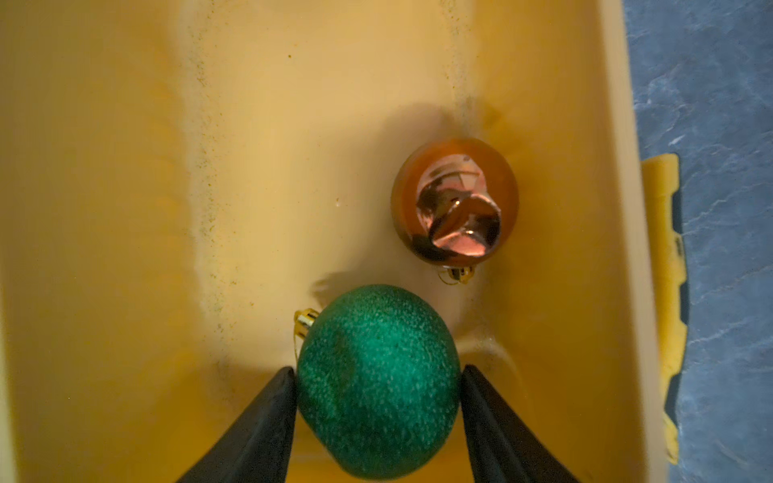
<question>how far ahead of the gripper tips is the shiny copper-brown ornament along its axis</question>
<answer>Roughly 2.4 centimetres.</answer>
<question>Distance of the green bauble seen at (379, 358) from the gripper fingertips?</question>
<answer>Roughly 2.7 centimetres.</answer>
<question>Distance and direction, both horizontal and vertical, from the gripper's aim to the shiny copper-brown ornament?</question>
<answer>Right 1.9 centimetres, then up 6.0 centimetres.</answer>
